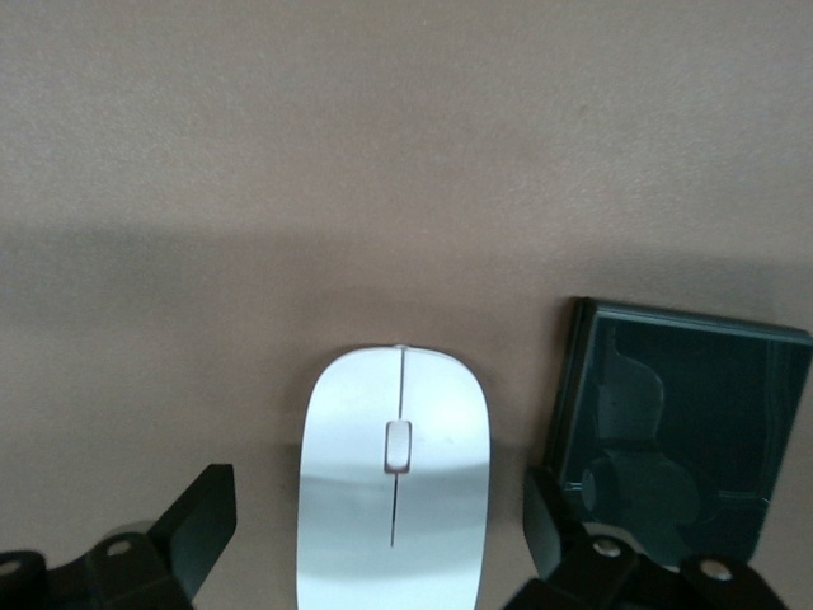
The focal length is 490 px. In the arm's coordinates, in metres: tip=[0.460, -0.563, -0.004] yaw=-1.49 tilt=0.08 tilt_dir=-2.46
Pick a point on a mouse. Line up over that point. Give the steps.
Mouse: pixel (396, 441)
Going straight down, the gripper lands at: (379, 496)
Error right in the picture ≈ 0.006 m
Error up in the picture ≈ 0.029 m
Picture right, in the arm's axes = (cos(yaw), sin(yaw)) = (cos(-1.49), sin(-1.49)) = (0.081, -0.997)
Picture up, in the arm's axes = (-sin(yaw), cos(yaw)) = (0.997, 0.081)
Move = error right × picture right + error up × picture up = 0.006 × (0.081, -0.997) + 0.029 × (0.997, 0.081) = (0.029, -0.004) m
Goal = tip + move = (0.460, -0.563) + (0.029, -0.004) = (0.489, -0.567) m
Distance to move = √(0.029² + (-0.004)²) = 0.029 m
Lined up already (within 0.02 m)? 0.029 ≥ 0.02, so no
